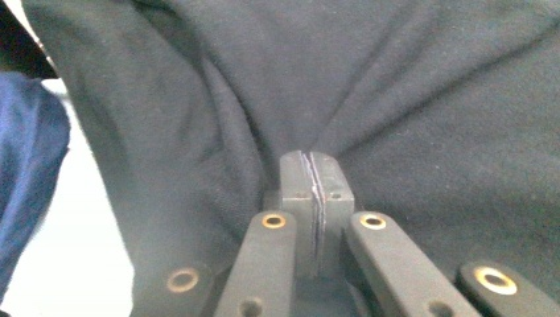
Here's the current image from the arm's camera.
Farther one, the dark fabric near [398, 86] or the person near [27, 132]? the person
What's the depth of the surface at [81, 178] in this frame? 19.5 centimetres
What distance is there between the dark fabric near [398, 86] and the person near [27, 132]? 23.2 centimetres
Compute the depth of the surface at [519, 209] in camera coordinates. 9.6 centimetres
Estimate the true distance between the surface at [519, 209] and the surface at [375, 141]. 5.4 centimetres
How far from the camera would you say the surface at [375, 141] is? 12.5 centimetres
Which one is deeper in the image, the surface at [38, 295] or the surface at [254, 242]? the surface at [38, 295]
How far does the camera sit from the surface at [495, 36]? 13.7 centimetres
